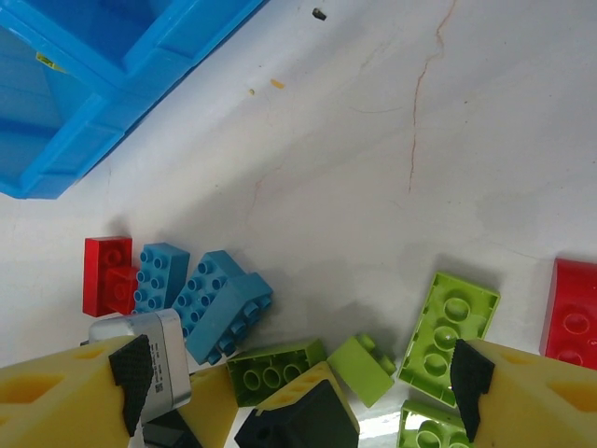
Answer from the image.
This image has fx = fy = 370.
1. Going to the blue lego near (216,266) and then back again, does the gripper move rightward first, in the camera's view?
no
2. If a plan requires the blue lego near (216,266) to be right of the gripper in the camera view, is that requirement met?
no
